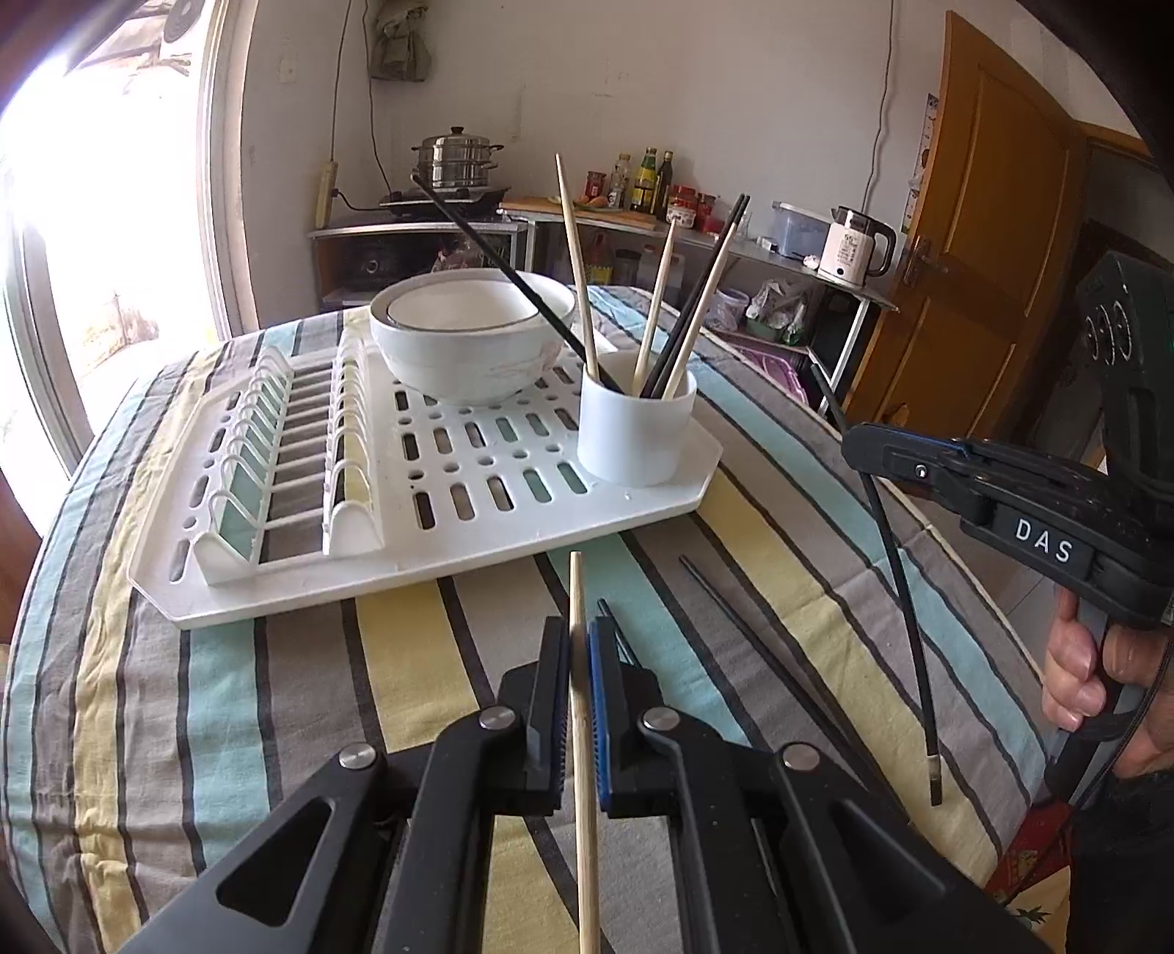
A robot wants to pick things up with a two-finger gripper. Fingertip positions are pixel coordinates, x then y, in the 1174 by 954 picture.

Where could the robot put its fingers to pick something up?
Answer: [[303, 554], [408, 524]]

